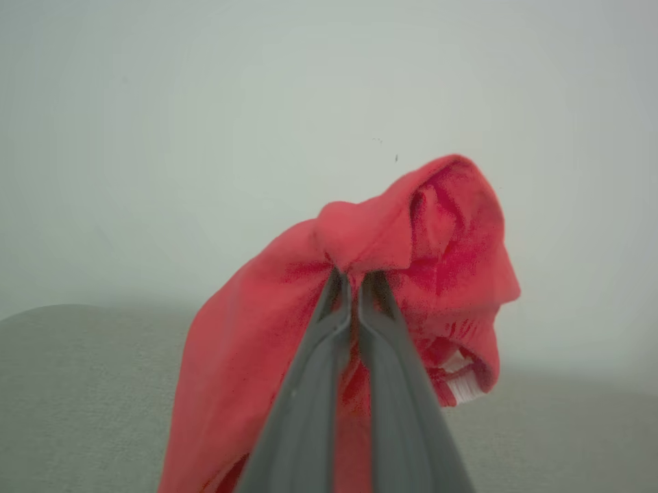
<question>what depth is point (128,397) at
(Unit: inches)</question>
<answer>12.7 in</answer>
<question>For point (142,306) and point (248,150), which is farther from the camera?</question>
<answer>point (142,306)</answer>
<question>What depth would a depth sensor at the camera report for point (48,216)? (Unit: inches)</question>
<answer>18.2 in</answer>
